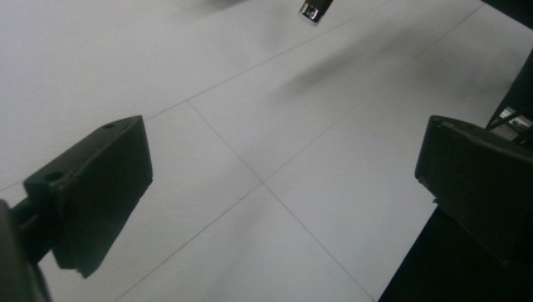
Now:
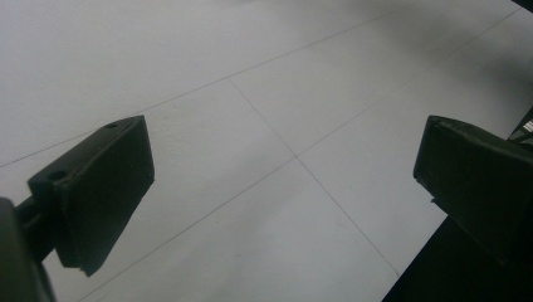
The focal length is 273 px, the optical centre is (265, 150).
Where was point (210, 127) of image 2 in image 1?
[168, 158]
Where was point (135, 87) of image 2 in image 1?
[83, 120]
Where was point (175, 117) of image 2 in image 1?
hidden
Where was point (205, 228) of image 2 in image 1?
[164, 274]
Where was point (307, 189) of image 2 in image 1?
[275, 217]
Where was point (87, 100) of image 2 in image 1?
[27, 139]
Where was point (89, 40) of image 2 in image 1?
[30, 70]
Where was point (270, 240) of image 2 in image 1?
[237, 280]
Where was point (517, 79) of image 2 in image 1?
[484, 78]
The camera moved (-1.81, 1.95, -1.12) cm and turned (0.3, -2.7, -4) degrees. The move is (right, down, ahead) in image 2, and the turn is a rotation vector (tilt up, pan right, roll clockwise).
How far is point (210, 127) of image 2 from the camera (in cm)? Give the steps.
In image 1: (168, 158)
Lens distortion: small
With the camera's turn undone = (168, 158) rotated by (-0.3, 2.7, 4) degrees = (182, 153)
Disparity in x = 182 - 210 = -28 px
Pixels from centre = 182 - 265 = -83 px
Depth = (focal length * move right - pixels from centre * move ahead) / disparity = (273 * (-1.81) - (-83) * (-1.12)) / (-28) = (-494.13 - 92.96) / (-28) = -587.09 / (-28) = 21.0 cm
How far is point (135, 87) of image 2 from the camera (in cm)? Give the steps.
In image 1: (83, 120)
Lens distortion: small
With the camera's turn undone = (83, 120) rotated by (-0.3, 2.7, 4) degrees = (104, 110)
Disparity in x = 104 - 135 = -31 px
Pixels from centre = 104 - 265 = -161 px
Depth = (focal length * move right - pixels from centre * move ahead) / disparity = (273 * (-1.81) - (-161) * (-1.12)) / (-31) = (-494.13 - 180.32) / (-31) = -674.45 / (-31) = 21.8 cm
